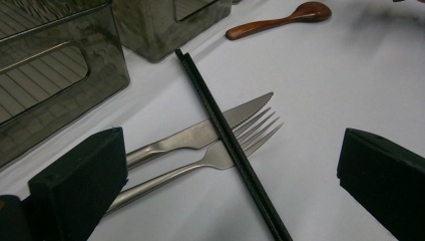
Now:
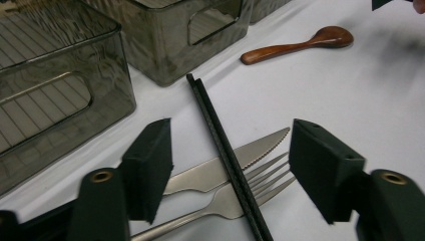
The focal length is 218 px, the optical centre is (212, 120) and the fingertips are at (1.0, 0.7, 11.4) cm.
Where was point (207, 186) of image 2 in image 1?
[200, 143]
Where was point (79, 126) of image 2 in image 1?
[78, 98]
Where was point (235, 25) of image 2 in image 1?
[218, 4]
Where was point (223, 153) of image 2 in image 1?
[213, 115]
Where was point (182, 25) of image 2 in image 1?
[168, 1]
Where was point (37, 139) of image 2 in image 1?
[37, 109]
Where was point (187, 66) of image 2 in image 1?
[175, 44]
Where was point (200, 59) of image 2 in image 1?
[188, 37]
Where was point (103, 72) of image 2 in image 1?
[98, 45]
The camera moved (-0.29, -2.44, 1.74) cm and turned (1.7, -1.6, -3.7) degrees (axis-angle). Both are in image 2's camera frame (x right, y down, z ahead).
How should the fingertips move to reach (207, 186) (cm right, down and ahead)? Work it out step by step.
Same point in image 1: (200, 143)
Lens distortion: small
Without the rotation = (200, 143) rotated by (-1.7, 1.6, 3.7) degrees = (204, 149)
Shift in y = 149 − 186 = -37 px
Pixels from centre = 149 − 120 = 29 px
Depth = (focal length × move down − pixels from centre × move ahead) / shift = (218 × (-2.44) − 29 × 1.74) / (-37) = (-531.92 − 50.46) / (-37) = -582.38 / (-37) = 15.7 cm
Right of the camera = (x − centre x) × depth / focal length = (207 − 212) × 15.7 / 218 = -0.4 cm
Down from the camera = (y − centre y) × depth / focal length = (186 − 120) × 15.7 / 218 = 4.8 cm
From the fingertips = (right, down, depth) − fingertips = (-0.4, 4.8, 15.7) − (1.0, 0.7, 11.4) = (-1.4, 4.1, 4.3) cm
Between the fingers? no
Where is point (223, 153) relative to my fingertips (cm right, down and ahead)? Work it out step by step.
Same point in image 1: (213, 115)
Lens distortion: small
Without the rotation = (213, 115) rotated by (-1.7, 1.6, 3.7) degrees = (219, 122)
Shift in y = 122 − 153 = -31 px
Pixels from centre = 122 − 120 = 2 px
Depth = (focal length × move down − pixels from centre × move ahead) / shift = (218 × (-2.44) − 2 × 1.74) / (-31) = (-531.92 − 3.48) / (-31) = -535.4 / (-31) = 17.3 cm
Right of the camera = (x − centre x) × depth / focal length = (223 − 212) × 17.3 / 218 = 0.9 cm
Down from the camera = (y − centre y) × depth / focal length = (153 − 120) × 17.3 / 218 = 2.6 cm
From the fingertips = (right, down, depth) − fingertips = (0.9, 2.6, 17.3) − (1.0, 0.7, 11.4) = (-0.1, 1.9, 5.9) cm
Between the fingers? no
